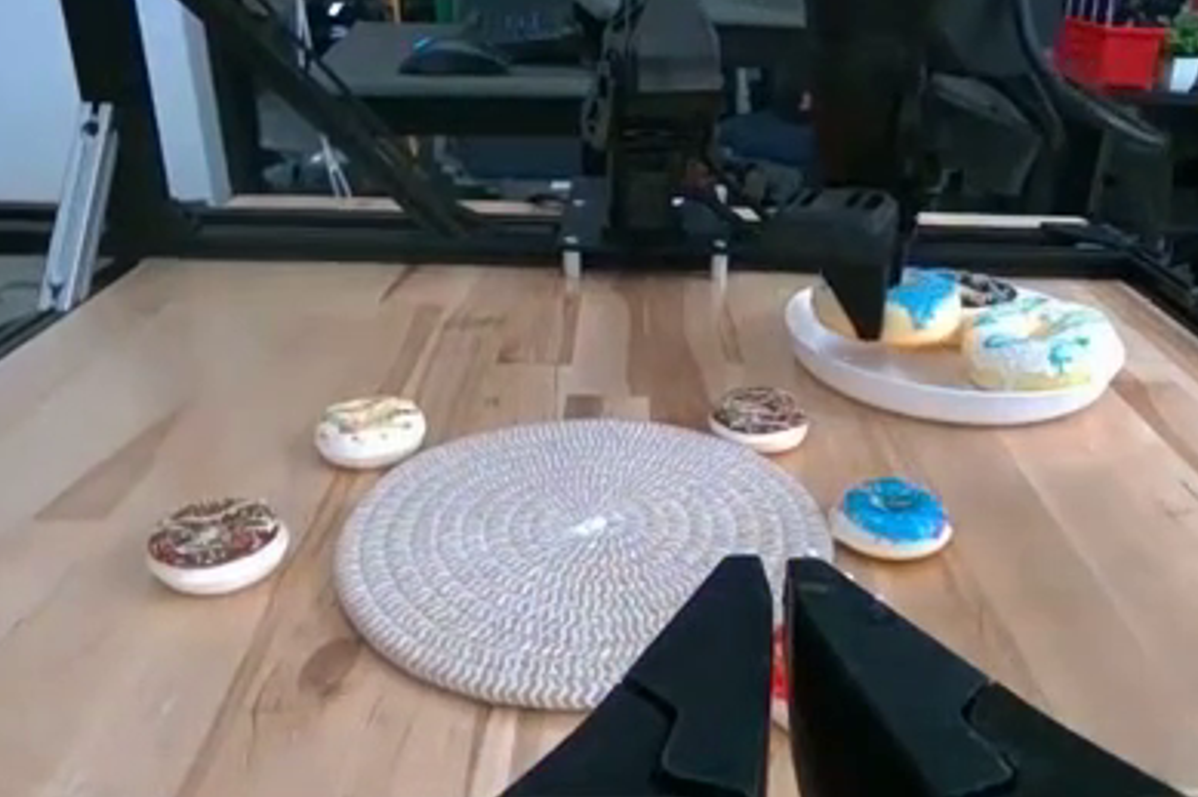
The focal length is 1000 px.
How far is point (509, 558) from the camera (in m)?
0.384
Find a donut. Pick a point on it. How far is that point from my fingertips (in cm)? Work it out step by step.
Where the fingertips would meet: at (787, 596), depth ≈ 10.9 cm
Donut: at (217, 546), depth ≈ 37.3 cm
Forward = object depth - fingertip depth = 37.3 - 10.9 = 26.4 cm
Right of the fingertips ≈ -18.8 cm
Down from the fingertips ≈ 2.6 cm
Distance = √(forward² + right² + down²) = √(26.4² + (-18.8)² + 2.6²) = 32.5 cm
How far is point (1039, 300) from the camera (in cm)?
58.7
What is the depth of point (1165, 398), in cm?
56.1
